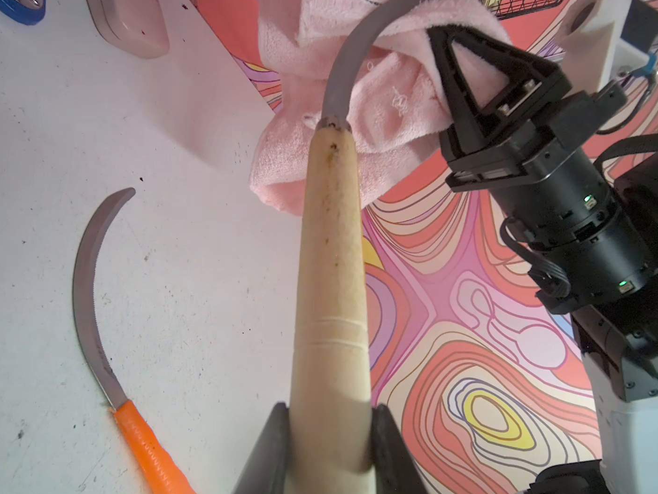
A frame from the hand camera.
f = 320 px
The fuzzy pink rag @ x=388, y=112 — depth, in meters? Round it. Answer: 0.21
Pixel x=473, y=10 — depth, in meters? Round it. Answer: 0.20
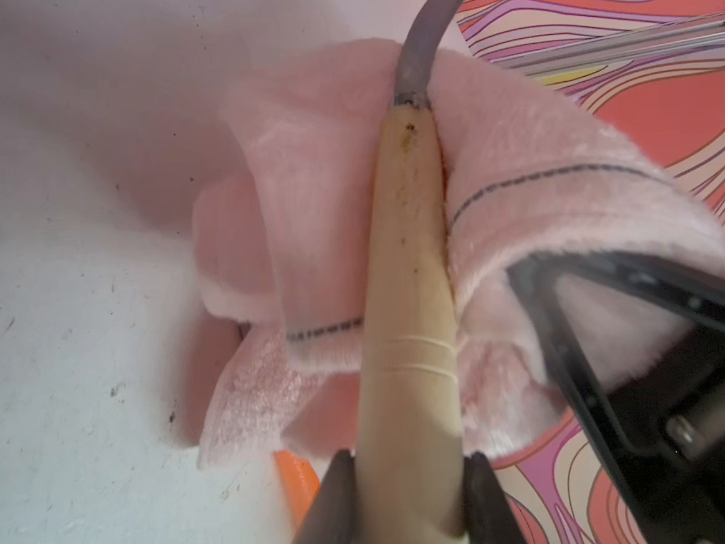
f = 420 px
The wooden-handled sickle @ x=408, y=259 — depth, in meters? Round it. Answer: 0.12
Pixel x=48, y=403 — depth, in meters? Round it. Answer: 0.16
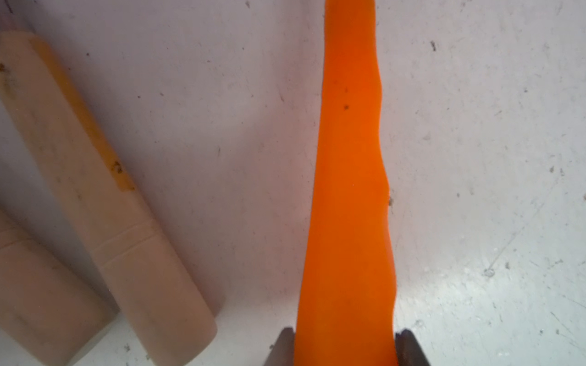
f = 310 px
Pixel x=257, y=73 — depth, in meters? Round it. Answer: 0.13
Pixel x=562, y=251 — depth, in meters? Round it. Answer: 0.12
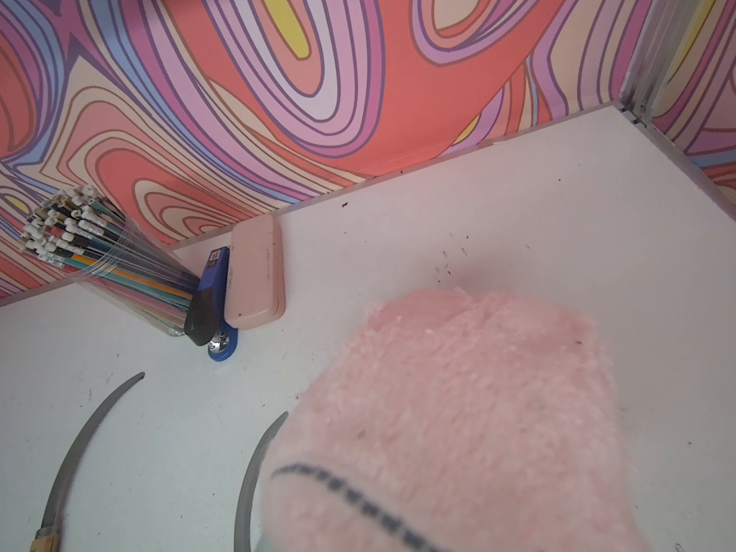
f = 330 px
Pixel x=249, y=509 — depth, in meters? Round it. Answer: 0.33
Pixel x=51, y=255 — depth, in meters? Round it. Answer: 0.32
